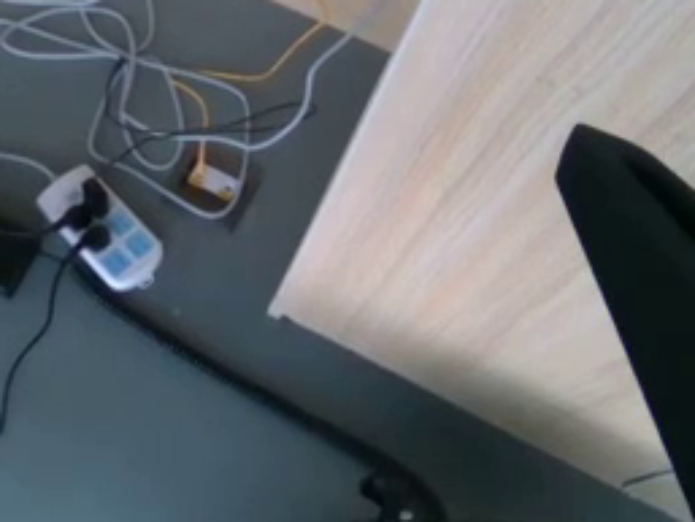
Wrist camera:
depth of point 588,490: 1.11 m
point 9,71 distance to camera: 1.12 m
range to point 125,22: 1.19 m
farther from viewpoint point 623,493 vs point 431,171: Point 623,493
point 63,323 depth value: 1.03 m
